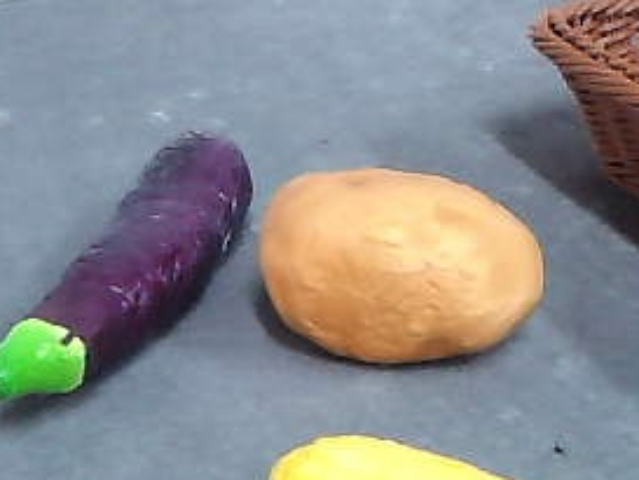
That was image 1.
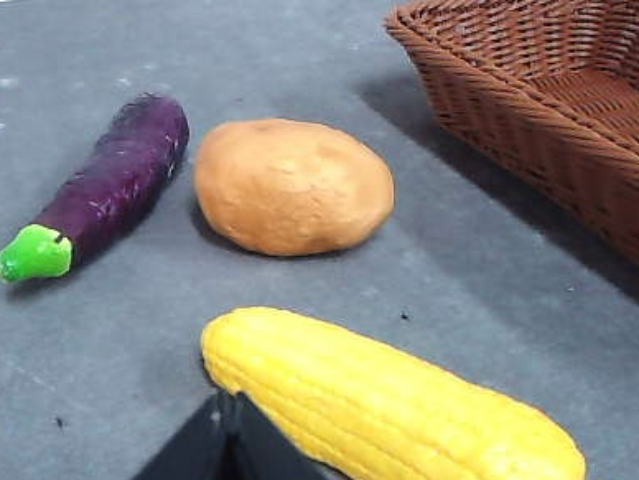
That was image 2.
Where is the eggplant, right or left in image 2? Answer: left
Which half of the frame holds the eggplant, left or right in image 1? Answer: left
